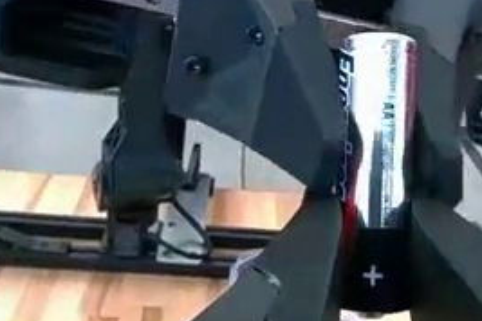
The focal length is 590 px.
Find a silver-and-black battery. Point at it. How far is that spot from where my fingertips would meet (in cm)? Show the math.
Where the fingertips would meet: at (375, 217), depth ≈ 10.9 cm
Silver-and-black battery: at (378, 55), depth ≈ 10.1 cm
Forward = object depth − fingertip depth = 10.1 − 10.9 = -0.8 cm
Right of the fingertips ≈ 0.0 cm
Down from the fingertips ≈ -2.9 cm
Total distance = √(forward² + right² + down²) = √((-0.8)² + 0.0² + (-2.9)²) = 3.0 cm
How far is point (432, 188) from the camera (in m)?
0.106
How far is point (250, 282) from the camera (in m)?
0.069
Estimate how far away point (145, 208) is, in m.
0.652
